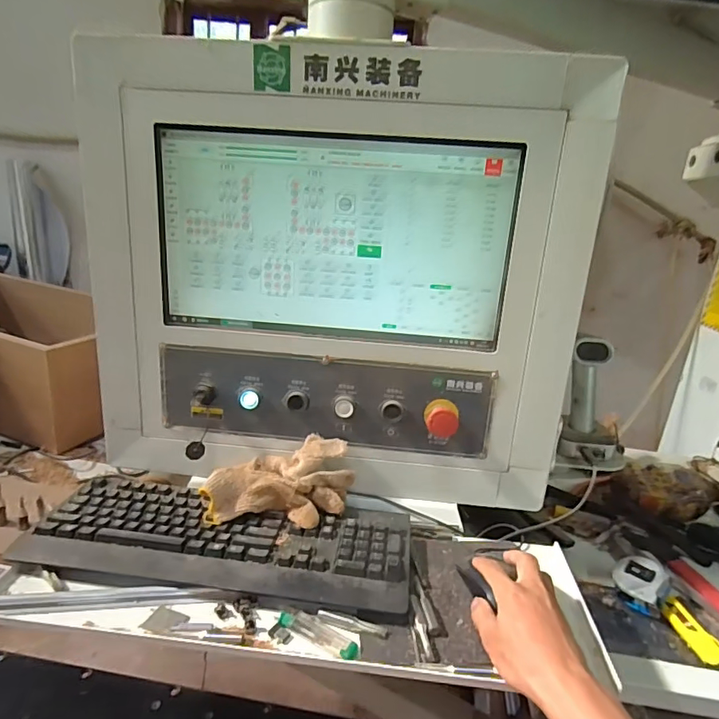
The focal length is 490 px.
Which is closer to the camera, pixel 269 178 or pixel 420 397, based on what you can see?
pixel 269 178

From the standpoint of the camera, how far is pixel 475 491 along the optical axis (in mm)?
684

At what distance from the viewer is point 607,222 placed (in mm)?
2374

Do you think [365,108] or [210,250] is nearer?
[365,108]

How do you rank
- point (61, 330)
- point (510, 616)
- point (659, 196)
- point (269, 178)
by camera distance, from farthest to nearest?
point (659, 196)
point (61, 330)
point (269, 178)
point (510, 616)

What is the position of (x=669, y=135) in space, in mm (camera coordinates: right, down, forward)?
(1272, -916, 1990)

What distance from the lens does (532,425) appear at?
639mm

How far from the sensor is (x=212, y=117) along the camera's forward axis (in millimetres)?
574

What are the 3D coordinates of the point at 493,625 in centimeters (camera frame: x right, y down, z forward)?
(13.1, 26.0, 47.5)

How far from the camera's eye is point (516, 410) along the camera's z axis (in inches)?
25.13

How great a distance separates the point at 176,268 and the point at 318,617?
0.45 meters

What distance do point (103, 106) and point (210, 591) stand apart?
55.7 cm

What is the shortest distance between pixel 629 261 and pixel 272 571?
2486 millimetres

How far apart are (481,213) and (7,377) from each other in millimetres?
855

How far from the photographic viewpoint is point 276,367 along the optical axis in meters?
0.65

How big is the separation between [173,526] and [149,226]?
0.37 meters

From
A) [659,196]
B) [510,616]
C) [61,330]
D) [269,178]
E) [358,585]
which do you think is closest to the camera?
[510,616]

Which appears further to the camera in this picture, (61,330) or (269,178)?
(61,330)

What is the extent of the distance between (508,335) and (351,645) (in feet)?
1.29

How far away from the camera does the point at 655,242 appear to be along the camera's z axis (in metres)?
2.31

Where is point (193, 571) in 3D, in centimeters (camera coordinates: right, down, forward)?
(-18.4, 23.5, 53.6)

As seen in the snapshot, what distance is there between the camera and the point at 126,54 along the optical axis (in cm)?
54.0

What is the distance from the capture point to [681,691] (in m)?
0.56
